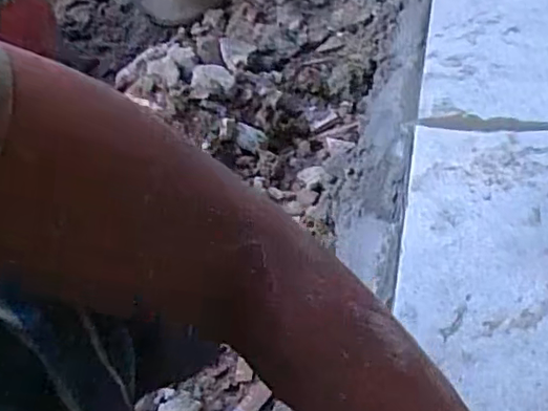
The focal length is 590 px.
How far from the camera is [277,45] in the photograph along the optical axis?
0.973 meters

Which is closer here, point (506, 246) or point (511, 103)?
point (506, 246)

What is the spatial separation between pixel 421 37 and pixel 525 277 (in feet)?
1.433

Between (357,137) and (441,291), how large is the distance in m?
0.307

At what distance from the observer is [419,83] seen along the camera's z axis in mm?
806

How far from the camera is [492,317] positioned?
0.539m

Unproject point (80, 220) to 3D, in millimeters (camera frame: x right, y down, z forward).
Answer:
(-95, 8, 319)

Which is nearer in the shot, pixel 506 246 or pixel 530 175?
pixel 506 246

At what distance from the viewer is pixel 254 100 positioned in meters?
0.863

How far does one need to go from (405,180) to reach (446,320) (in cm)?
19.3

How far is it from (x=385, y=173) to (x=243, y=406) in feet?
1.012

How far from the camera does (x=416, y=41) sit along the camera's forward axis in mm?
858

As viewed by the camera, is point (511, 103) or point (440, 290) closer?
point (440, 290)

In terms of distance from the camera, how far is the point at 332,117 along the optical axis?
2.894ft

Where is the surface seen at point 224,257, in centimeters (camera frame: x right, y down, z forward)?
(-2.5, 2.8, 32.1)

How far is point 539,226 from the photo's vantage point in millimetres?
599

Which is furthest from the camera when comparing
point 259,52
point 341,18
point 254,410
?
point 341,18

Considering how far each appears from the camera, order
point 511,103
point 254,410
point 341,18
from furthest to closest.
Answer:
point 341,18 > point 511,103 > point 254,410

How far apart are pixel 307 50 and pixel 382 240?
1.546ft

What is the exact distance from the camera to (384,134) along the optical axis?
0.764 meters

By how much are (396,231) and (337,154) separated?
21.8 centimetres

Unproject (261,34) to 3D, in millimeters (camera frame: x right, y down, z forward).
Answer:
(-16, -283, 987)

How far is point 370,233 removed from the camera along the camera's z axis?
0.653 meters
